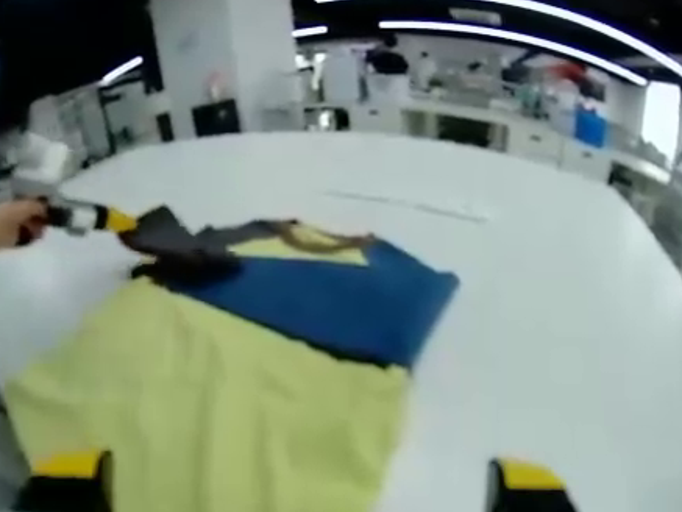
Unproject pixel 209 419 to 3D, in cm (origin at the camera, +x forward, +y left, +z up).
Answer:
(20.2, 9.3, -11.7)

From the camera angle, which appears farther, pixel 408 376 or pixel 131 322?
pixel 131 322

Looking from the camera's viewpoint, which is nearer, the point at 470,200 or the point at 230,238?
the point at 230,238

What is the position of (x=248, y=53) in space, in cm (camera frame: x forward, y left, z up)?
(249.6, 74.1, 187.4)

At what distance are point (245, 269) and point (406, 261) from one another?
184 mm

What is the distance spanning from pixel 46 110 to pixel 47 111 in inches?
1.73

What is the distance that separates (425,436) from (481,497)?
0.195 ft

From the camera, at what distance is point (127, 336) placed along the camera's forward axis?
27.3 cm

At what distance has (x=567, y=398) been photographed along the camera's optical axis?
7.87 inches

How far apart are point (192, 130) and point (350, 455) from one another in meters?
3.294

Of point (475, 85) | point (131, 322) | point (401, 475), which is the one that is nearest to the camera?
point (401, 475)

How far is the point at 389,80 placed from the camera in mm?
2175

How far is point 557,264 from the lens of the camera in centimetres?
36.6

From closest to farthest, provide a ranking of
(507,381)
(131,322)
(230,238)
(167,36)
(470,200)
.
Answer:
(507,381) < (131,322) < (230,238) < (470,200) < (167,36)

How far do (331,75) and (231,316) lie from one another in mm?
2477

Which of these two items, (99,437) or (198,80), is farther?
(198,80)

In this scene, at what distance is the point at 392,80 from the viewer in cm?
217.1

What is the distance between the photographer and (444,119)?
2887 millimetres

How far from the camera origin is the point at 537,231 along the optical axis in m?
0.451

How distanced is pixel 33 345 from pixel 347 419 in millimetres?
390

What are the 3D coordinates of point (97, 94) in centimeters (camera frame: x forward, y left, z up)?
(394.5, 390.1, 297.9)

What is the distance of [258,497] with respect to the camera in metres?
0.154

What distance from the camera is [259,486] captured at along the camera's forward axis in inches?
6.33
